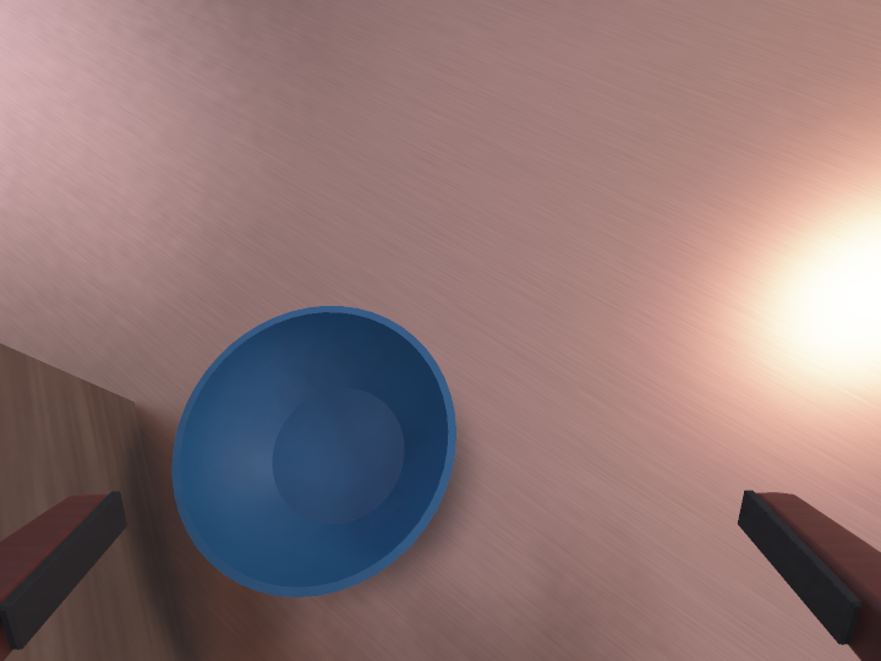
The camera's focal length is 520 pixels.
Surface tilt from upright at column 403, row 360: 29 deg
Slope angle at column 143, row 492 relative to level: 90 deg
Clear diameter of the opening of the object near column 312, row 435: 8.8 cm
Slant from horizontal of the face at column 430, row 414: 56 deg
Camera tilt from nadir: 24 deg
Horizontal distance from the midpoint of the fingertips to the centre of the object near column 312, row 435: 5.5 cm
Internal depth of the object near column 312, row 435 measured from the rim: 3.0 cm
